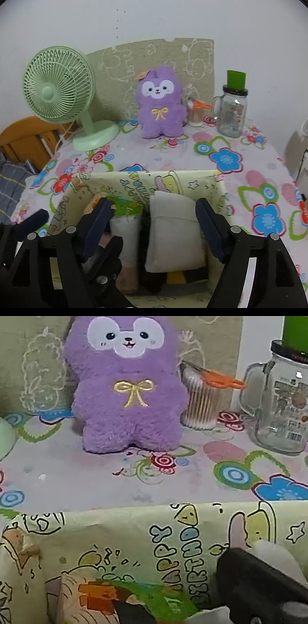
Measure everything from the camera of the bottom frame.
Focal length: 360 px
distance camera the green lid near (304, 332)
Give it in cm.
Maybe 38.9cm.

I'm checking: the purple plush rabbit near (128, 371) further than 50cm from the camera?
Nope

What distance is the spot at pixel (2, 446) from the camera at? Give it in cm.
Approximately 39.9cm.

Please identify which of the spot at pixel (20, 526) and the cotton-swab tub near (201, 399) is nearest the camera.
Pretty sure it's the spot at pixel (20, 526).

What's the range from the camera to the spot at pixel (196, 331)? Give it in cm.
Somewhere near 50.1cm.

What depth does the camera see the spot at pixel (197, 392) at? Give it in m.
It's roughly 0.464m from the lens.

